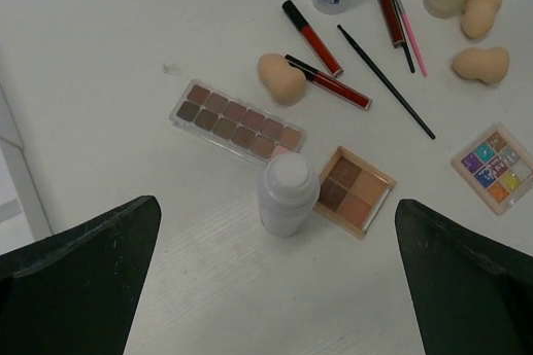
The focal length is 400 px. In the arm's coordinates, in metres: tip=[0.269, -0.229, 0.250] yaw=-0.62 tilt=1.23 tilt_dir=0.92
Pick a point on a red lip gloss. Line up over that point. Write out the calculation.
Red lip gloss: pixel (290, 9)
Going straight down, the gripper lands at: (264, 264)
Gap right in the image ≈ 0.021 m
Gap up in the image ≈ 0.270 m
Image right, in the arm's axes = (cos(yaw), sin(yaw)) = (cos(-0.62), sin(-0.62)) = (0.814, -0.581)
Image up, in the arm's axes = (-sin(yaw), cos(yaw)) = (0.581, 0.814)
Move = gap right × image right + gap up × image up = 0.021 × (0.814, -0.581) + 0.270 × (0.581, 0.814) = (0.174, 0.208) m
New position = tip + move = (0.269, -0.229) + (0.174, 0.208) = (0.443, -0.021) m
Distance to move = √(0.174² + 0.208²) = 0.271 m
Lined up already (within 0.02 m)? 0.271 ≥ 0.02, so no
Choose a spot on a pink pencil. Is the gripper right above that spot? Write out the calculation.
Pink pencil: pixel (400, 5)
Going straight down, the gripper lands at: (264, 264)
Gap right in the image ≈ 0.149 m
Gap up in the image ≈ 0.289 m
Image right, in the arm's axes = (cos(yaw), sin(yaw)) = (cos(-0.62), sin(-0.62)) = (0.814, -0.581)
Image up, in the arm's axes = (-sin(yaw), cos(yaw)) = (0.581, 0.814)
Move = gap right × image right + gap up × image up = 0.149 × (0.814, -0.581) + 0.289 × (0.581, 0.814) = (0.289, 0.149) m
New position = tip + move = (0.269, -0.229) + (0.289, 0.149) = (0.558, -0.080) m
Distance to move = √(0.289² + 0.149²) = 0.325 m
Lined up (within 0.02 m)? 0.325 ≥ 0.02, so no
